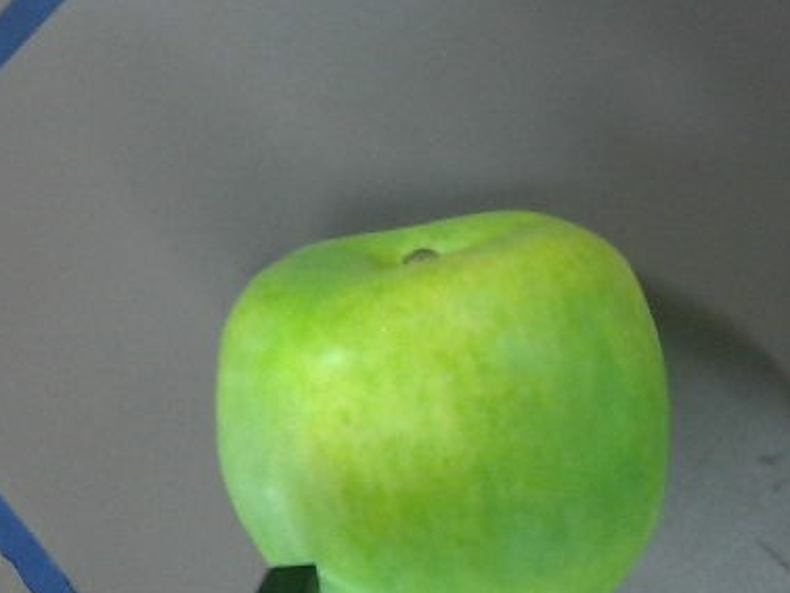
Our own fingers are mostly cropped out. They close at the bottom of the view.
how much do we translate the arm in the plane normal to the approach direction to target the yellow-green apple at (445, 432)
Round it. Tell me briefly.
3 cm left and 3 cm up.
